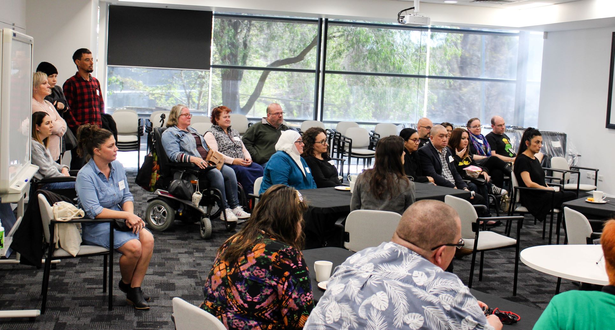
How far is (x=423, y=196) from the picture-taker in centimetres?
456

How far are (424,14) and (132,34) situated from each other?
207 inches

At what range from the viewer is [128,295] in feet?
11.7

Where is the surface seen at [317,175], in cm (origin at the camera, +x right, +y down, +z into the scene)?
(10, 10, 513)

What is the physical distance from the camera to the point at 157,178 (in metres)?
5.57

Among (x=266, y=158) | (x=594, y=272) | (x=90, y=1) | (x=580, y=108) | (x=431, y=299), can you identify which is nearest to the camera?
(x=431, y=299)

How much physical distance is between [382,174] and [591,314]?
92.2 inches

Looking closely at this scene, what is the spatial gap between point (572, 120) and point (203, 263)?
26.0ft

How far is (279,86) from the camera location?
34.2 ft

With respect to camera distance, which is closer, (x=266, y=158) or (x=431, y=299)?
(x=431, y=299)

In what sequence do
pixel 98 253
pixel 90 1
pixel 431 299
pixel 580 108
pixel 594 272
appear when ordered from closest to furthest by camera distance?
pixel 431 299
pixel 594 272
pixel 98 253
pixel 90 1
pixel 580 108

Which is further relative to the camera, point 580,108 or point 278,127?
point 580,108

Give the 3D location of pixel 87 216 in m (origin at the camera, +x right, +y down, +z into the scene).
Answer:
(-1.48, 0.34, 3.58)

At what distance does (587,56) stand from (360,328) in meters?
9.65

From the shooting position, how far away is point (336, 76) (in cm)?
1058

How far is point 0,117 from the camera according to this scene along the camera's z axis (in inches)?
112

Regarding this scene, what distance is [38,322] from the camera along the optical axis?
325 centimetres

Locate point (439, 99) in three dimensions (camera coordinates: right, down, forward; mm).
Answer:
(2717, -1339, 10969)

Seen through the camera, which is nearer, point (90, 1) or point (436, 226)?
point (436, 226)

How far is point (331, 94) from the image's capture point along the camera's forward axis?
10617 millimetres

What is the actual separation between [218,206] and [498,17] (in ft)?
22.3

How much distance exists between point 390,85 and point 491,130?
2406 mm

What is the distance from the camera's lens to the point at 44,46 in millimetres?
7855
